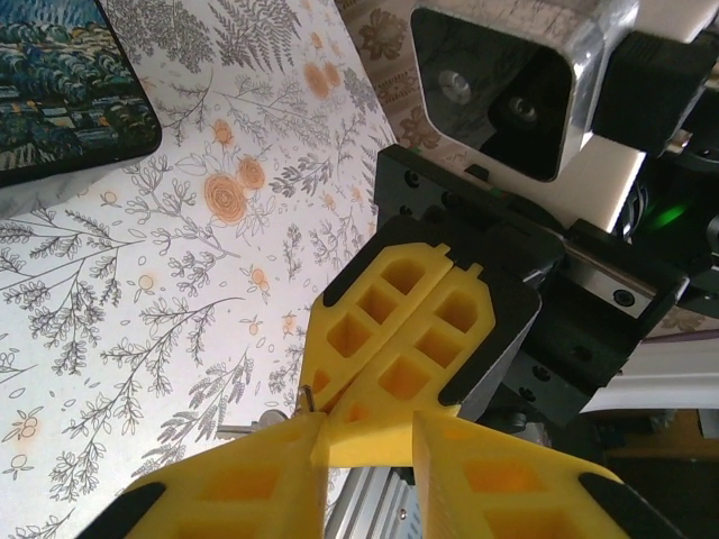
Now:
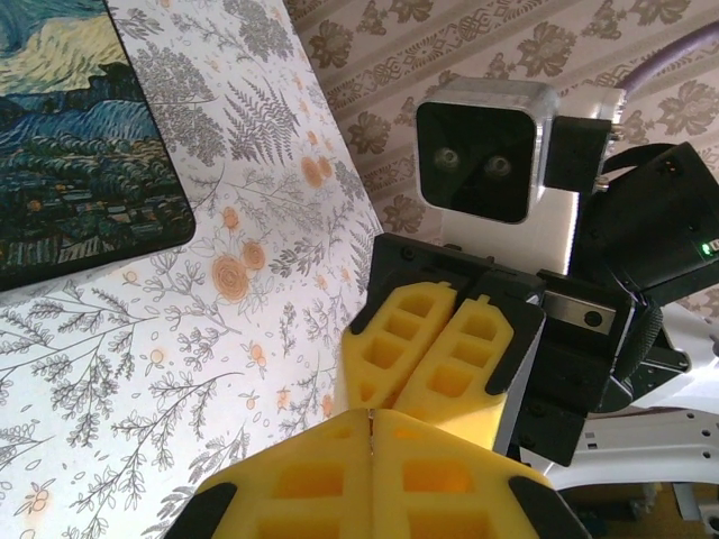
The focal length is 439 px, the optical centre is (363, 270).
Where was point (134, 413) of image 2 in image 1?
[124, 341]
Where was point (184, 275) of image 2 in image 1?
[172, 195]
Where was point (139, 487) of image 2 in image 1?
[136, 413]
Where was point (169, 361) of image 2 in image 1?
[160, 286]
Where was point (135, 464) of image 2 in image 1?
[130, 391]
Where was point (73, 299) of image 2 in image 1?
[44, 222]
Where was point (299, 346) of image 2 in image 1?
[305, 270]
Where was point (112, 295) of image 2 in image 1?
[90, 218]
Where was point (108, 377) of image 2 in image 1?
[92, 304]
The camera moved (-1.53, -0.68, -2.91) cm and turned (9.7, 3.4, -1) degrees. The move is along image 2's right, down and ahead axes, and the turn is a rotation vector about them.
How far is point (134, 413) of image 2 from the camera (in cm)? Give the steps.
In image 1: (124, 341)
Lens distortion: small
Without the rotation = (124, 341) rotated by (-9.7, -3.4, 1) degrees = (76, 419)
Parallax in x = 76 - 134 = -58 px
Pixels from centre = 76 - 363 = -287 px
Depth = (focal length × move right - pixels from centre × move ahead) / parallax = (439 × (-1.53) - (-287) × (-2.91)) / (-58) = (-671.67 - 835.17) / (-58) = -1506.84 / (-58) = 26.0 cm
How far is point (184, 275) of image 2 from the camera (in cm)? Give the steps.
In image 1: (172, 195)
Lens distortion: small
Without the rotation = (172, 195) rotated by (-9.7, -3.4, 1) degrees = (144, 265)
Parallax in x = 144 - 184 = -40 px
Pixels from centre = 144 - 363 = -219 px
Depth = (focal length × move right - pixels from centre × move ahead) / parallax = (439 × (-1.53) - (-219) × (-2.91)) / (-40) = (-671.67 - 637.29) / (-40) = -1308.96 / (-40) = 32.7 cm
